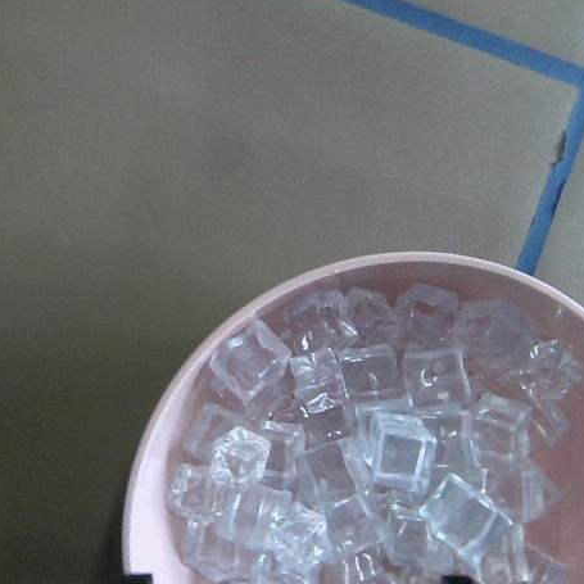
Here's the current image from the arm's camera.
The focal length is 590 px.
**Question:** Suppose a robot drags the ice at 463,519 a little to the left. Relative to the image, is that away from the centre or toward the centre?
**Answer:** Toward the centre.

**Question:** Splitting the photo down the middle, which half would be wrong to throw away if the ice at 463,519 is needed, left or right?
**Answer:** Right.

